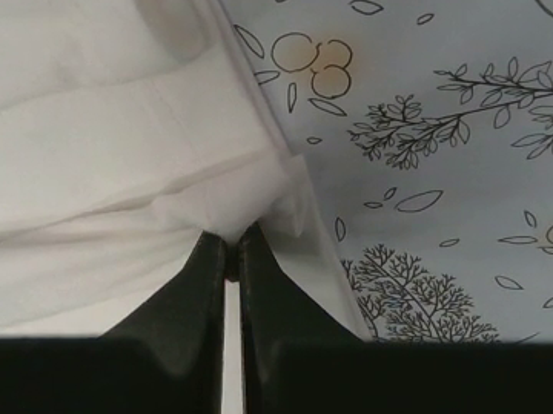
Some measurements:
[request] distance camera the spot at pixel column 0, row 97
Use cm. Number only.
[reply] 13.9
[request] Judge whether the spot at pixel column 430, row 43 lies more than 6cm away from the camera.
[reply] yes
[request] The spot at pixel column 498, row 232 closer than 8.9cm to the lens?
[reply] no
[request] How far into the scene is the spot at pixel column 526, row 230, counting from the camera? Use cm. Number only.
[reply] 13.8
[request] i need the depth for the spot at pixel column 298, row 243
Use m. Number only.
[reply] 0.151
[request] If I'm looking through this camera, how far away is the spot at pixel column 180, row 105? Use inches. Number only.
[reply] 5.2
